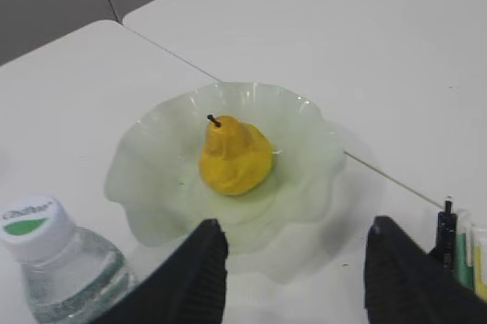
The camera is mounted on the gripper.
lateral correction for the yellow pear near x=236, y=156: left
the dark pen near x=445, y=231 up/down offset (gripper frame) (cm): 9.6 down
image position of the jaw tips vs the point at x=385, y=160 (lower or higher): lower
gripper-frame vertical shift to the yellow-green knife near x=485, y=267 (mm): 119 down
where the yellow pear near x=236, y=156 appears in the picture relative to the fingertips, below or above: above
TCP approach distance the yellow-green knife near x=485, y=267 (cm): 12.2
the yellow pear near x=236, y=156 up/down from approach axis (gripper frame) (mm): 119 down
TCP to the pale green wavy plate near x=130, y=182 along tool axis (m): 0.281
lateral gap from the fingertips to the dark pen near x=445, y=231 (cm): 9.6 to the right
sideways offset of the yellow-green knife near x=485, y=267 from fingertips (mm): 122 to the right
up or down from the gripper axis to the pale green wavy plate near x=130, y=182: down
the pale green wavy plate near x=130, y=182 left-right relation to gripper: left
